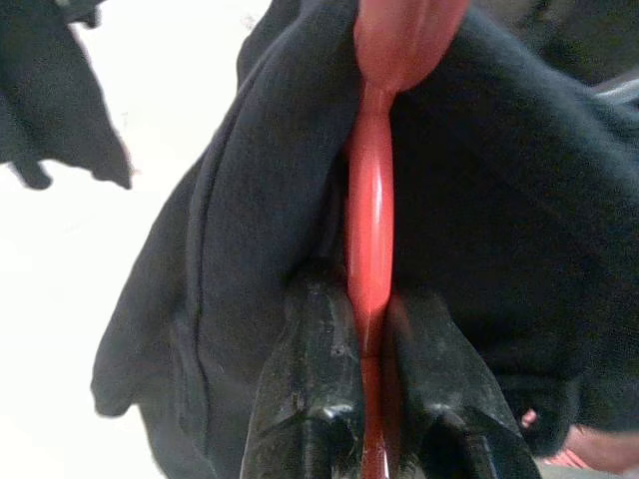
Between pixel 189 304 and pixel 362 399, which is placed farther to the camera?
pixel 189 304

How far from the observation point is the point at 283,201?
0.08 meters

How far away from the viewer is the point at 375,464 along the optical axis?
0.08 metres

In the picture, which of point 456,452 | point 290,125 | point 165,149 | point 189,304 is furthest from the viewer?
point 165,149

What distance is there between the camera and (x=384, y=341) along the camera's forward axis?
3.08 inches

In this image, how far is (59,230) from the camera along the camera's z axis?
2.657 ft

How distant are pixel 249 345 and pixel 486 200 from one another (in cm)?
6.6

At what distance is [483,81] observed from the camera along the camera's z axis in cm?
7.2

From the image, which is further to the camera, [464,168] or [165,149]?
[165,149]

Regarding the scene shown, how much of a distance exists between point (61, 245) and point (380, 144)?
0.90m

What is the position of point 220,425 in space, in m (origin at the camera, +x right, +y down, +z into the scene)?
(-0.032, 0.057, 0.124)

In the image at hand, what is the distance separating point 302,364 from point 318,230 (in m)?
0.03

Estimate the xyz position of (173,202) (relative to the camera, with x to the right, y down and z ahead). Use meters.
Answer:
(-0.038, -0.010, 0.101)

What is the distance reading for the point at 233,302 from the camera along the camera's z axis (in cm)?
9.4

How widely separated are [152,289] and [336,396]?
7.0cm

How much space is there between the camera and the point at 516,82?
0.07 meters

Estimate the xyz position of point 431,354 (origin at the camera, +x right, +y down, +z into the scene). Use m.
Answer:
(0.017, 0.018, 0.064)

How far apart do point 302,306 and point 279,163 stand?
1.12 inches

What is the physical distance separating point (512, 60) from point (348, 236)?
43mm

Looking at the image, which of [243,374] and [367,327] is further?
[243,374]

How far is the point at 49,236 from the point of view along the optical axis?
0.80m

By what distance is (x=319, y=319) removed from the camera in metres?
0.07

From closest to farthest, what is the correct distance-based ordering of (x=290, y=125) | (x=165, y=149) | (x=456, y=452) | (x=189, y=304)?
(x=456, y=452) < (x=290, y=125) < (x=189, y=304) < (x=165, y=149)
